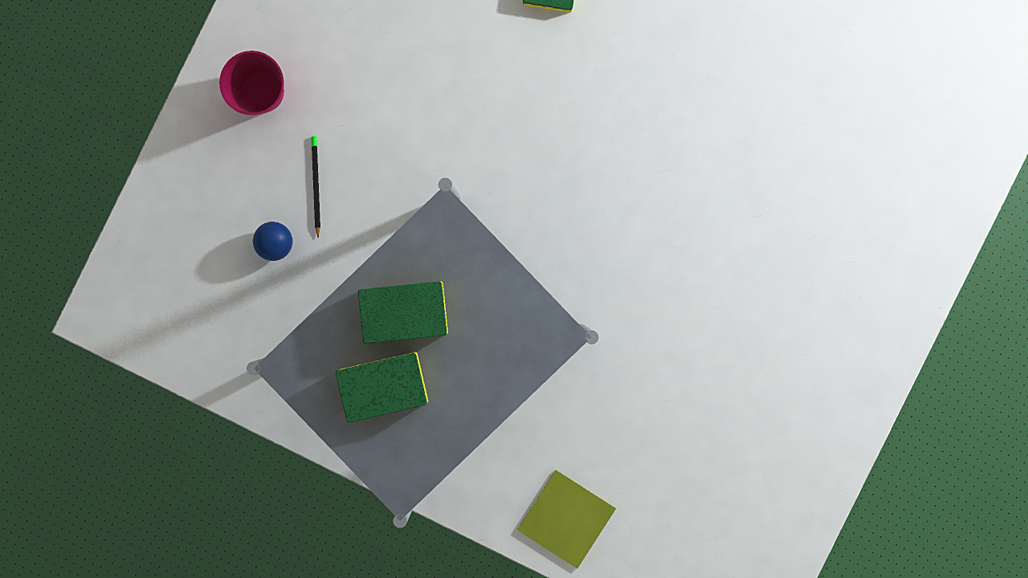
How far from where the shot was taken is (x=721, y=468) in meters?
2.147

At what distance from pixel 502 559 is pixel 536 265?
1030 mm

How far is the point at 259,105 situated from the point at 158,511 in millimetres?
1168

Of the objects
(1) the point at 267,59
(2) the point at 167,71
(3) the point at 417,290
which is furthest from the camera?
(2) the point at 167,71

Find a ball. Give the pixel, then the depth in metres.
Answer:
[272,241], 2.088 metres

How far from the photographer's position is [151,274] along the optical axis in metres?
2.145

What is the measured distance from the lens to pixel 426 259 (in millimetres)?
1855

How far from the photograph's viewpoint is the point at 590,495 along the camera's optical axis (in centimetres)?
214.0

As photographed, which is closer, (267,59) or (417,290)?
(417,290)

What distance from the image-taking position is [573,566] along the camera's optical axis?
2.140 m

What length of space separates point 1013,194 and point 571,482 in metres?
1.345

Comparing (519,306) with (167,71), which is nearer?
(519,306)

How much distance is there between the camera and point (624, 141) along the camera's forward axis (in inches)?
84.42

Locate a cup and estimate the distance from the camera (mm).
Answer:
(252,83), 2140 mm

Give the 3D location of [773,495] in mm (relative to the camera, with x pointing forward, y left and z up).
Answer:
(2147, -379, -302)

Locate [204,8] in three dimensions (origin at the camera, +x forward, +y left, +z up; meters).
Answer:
(2.985, 0.628, 0.569)

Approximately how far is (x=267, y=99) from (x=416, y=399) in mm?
572

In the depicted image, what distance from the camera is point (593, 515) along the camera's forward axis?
7.021 ft

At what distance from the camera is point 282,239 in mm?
2094
